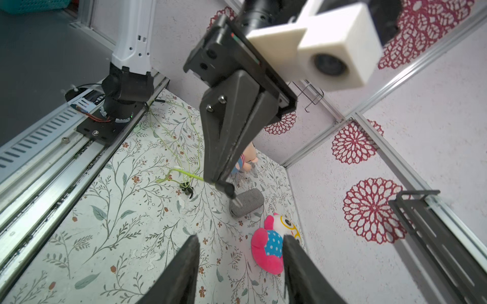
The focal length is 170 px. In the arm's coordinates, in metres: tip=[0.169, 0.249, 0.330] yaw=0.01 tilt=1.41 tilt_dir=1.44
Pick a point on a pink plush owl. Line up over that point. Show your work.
Pink plush owl: at (269, 247)
Spot straight below the gripper: below the picture
Error right in the picture ≈ 0.305 m
Error up in the picture ≈ 0.166 m
Picture right, in the arm's axes = (cos(yaw), sin(yaw)) = (cos(0.01), sin(0.01)) = (1.000, 0.010)
Picture up, in the arm's axes = (-sin(yaw), cos(yaw)) = (-0.010, 1.000)
Move = error right × picture right + error up × picture up = 0.305 × (1.000, 0.010) + 0.166 × (-0.010, 1.000) = (0.303, 0.169) m
New position = tip + move = (0.169, 0.249) + (0.303, 0.169) = (0.472, 0.418) m
Distance to move = √(0.303² + 0.169²) = 0.347 m
Lined up already (within 0.02 m)? 0.347 ≥ 0.02, so no
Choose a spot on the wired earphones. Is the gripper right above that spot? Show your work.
Wired earphones: at (181, 171)
Spot straight below the gripper: below the picture
Error right in the picture ≈ 0.021 m
Error up in the picture ≈ 0.286 m
Picture right, in the arm's axes = (cos(yaw), sin(yaw)) = (cos(0.01), sin(0.01)) = (1.000, 0.010)
Picture up, in the arm's axes = (-sin(yaw), cos(yaw)) = (-0.010, 1.000)
Move = error right × picture right + error up × picture up = 0.021 × (1.000, 0.010) + 0.286 × (-0.010, 1.000) = (0.018, 0.286) m
New position = tip + move = (0.169, 0.249) + (0.018, 0.286) = (0.187, 0.535) m
Distance to move = √(0.018² + 0.286²) = 0.287 m
Lined up (within 0.02 m)? 0.287 ≥ 0.02, so no
